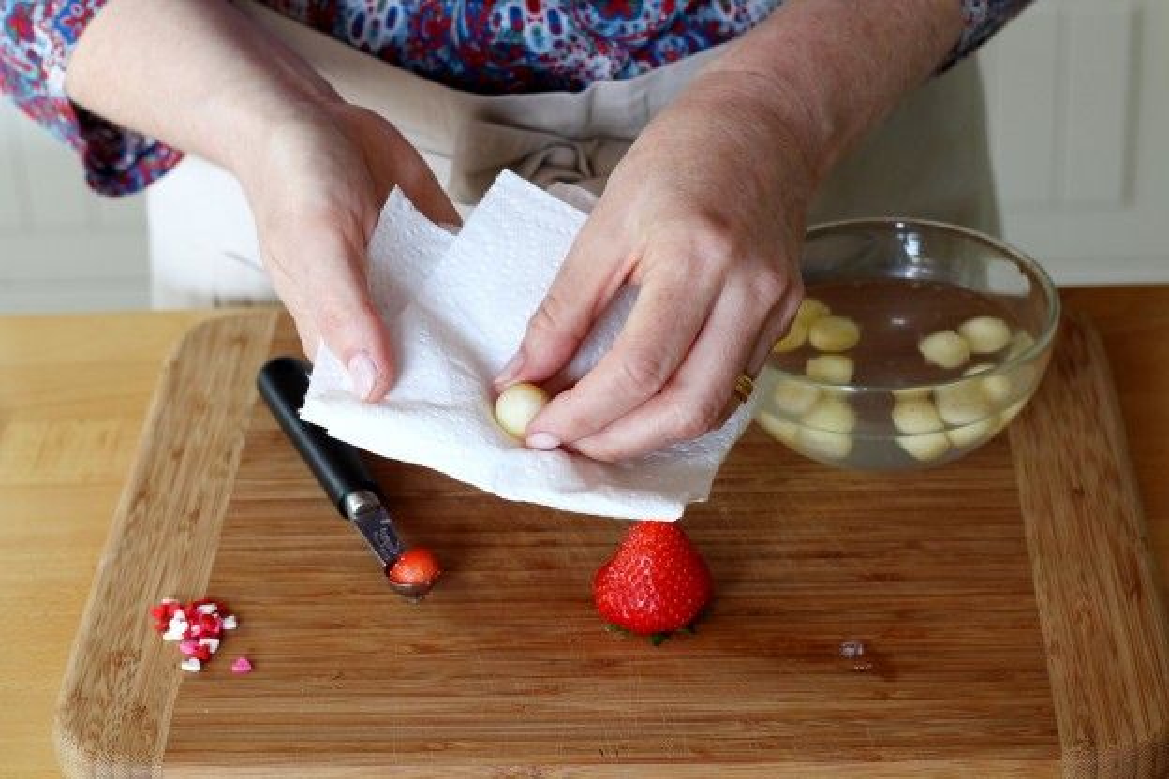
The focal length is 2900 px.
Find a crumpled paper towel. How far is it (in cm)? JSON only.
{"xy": [474, 345], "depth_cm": 101.2}
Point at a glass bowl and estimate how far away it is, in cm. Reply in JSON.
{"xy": [905, 343], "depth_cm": 111.4}
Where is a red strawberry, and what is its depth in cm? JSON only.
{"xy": [652, 581], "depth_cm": 99.1}
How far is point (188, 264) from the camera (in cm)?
127.6
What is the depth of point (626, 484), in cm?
97.9
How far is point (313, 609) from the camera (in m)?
1.026
